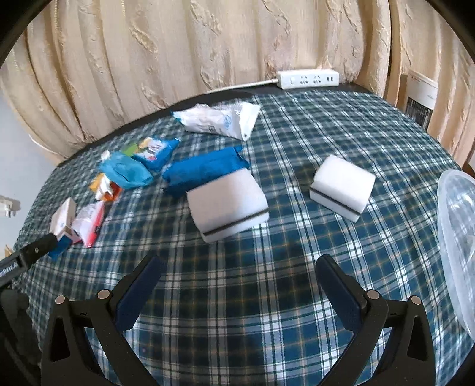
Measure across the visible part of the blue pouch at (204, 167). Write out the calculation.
True size ≈ 8.5 cm
Edges: (166, 183), (239, 154)
Size in pixels = √((239 − 166)² + (183 − 154)²) = 79 px
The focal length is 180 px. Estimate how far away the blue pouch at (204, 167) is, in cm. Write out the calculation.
Depth = focal length × true size / size in pixels = 180 × 8.5 / 79 = 19.4 cm
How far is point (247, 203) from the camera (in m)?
0.142
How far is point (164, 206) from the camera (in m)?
0.196
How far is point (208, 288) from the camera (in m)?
0.131
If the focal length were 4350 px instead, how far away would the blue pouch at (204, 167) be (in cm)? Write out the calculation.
Depth = focal length × true size / size in pixels = 4350 × 8.5 / 79 = 468.0 cm
